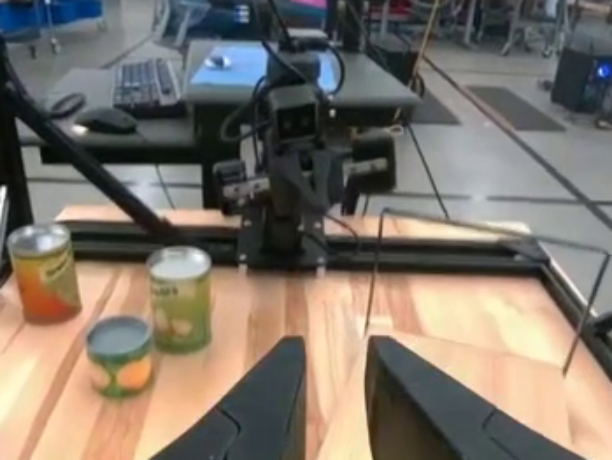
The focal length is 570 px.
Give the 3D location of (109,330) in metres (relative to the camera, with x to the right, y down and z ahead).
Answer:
(-0.195, 0.100, 0.551)

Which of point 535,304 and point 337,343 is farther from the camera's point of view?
point 535,304

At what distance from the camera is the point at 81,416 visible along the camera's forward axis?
0.520 metres

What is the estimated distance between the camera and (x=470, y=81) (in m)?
5.245

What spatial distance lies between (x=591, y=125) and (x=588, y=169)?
3.614 ft

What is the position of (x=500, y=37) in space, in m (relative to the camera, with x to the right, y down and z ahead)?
(1.904, -1.878, 5.759)

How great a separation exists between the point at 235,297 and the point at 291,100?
0.271m

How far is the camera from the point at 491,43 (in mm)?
5865

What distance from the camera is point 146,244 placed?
2.706ft

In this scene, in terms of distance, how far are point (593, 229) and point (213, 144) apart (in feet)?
8.006

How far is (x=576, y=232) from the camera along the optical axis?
2.900 meters

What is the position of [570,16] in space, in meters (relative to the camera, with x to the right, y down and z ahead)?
(2.278, -1.832, 5.083)

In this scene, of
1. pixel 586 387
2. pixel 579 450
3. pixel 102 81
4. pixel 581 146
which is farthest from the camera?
pixel 581 146

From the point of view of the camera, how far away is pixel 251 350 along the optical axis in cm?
63.3

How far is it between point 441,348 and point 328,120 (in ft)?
0.874

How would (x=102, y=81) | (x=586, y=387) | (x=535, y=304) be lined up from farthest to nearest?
(x=102, y=81), (x=535, y=304), (x=586, y=387)

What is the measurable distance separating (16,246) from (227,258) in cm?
28.5

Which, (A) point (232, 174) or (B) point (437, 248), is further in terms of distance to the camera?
(B) point (437, 248)

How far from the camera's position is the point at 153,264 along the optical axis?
23.25 inches

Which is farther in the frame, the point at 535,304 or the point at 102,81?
the point at 102,81

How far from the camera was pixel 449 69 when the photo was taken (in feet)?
17.634

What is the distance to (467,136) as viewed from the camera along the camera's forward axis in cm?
428.8

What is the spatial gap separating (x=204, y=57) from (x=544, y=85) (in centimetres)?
464.2
